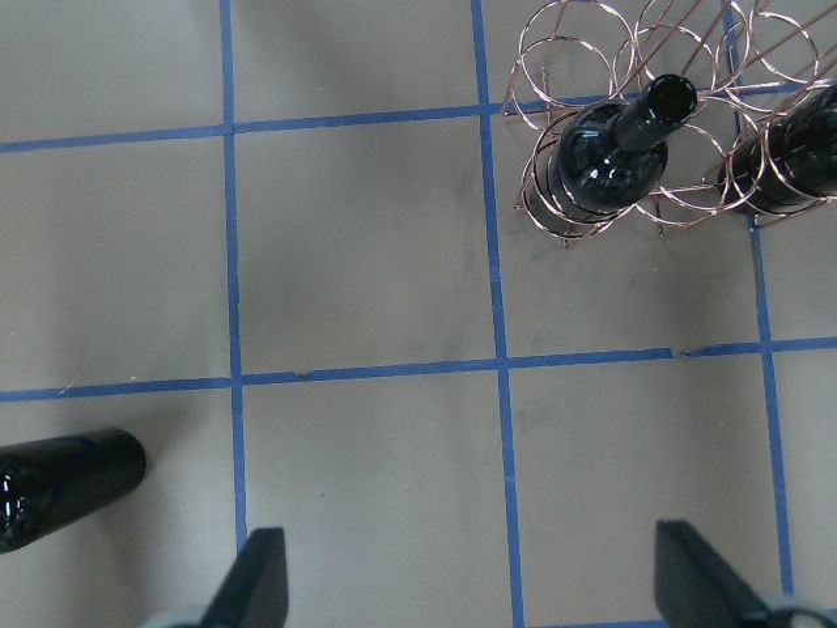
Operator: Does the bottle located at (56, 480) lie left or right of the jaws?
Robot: left
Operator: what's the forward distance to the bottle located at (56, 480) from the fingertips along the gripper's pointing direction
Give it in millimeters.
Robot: 260
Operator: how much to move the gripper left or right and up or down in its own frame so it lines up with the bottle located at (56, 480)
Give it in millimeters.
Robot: left: 271, down: 84
